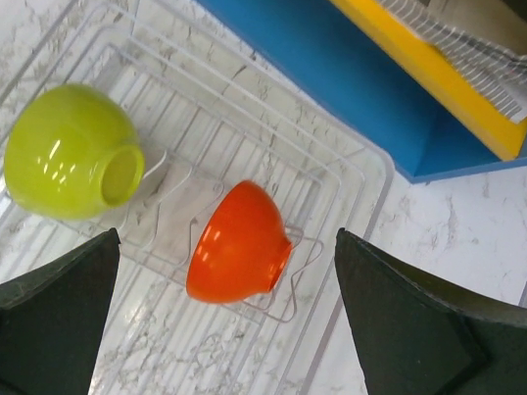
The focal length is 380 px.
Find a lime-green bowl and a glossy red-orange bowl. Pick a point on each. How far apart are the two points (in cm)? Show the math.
Lime-green bowl: at (73, 160), depth ≈ 26.2 cm
Glossy red-orange bowl: at (244, 246), depth ≈ 28.9 cm
Offset in the image plane ≈ 13.4 cm
Depth offset = 28.9 - 26.2 = 2.7 cm
Straight-line distance = √(offset in the image plane² + depth offset²) = √(13.4² + 2.7²) = 13.7 cm
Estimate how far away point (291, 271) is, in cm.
43.3
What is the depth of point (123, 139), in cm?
28.6
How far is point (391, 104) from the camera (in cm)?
49.3
